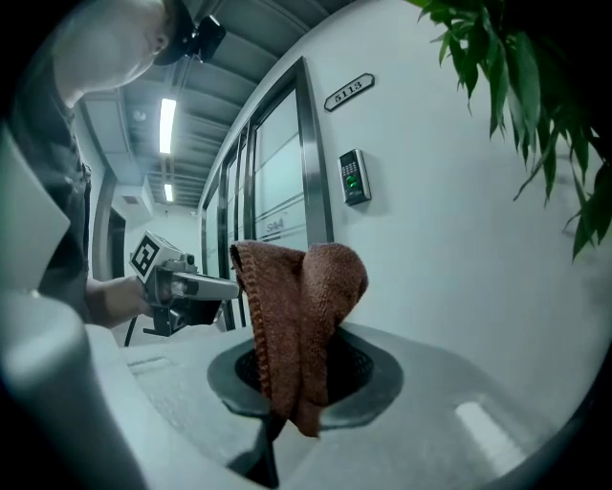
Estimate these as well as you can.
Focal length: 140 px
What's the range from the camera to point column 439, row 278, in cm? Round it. 29 cm
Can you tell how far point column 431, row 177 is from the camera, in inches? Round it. 12 in
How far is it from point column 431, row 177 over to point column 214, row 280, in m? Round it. 0.54 m
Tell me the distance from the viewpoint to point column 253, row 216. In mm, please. 1167 mm
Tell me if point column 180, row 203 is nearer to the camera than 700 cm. Yep
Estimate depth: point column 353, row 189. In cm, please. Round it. 44 cm
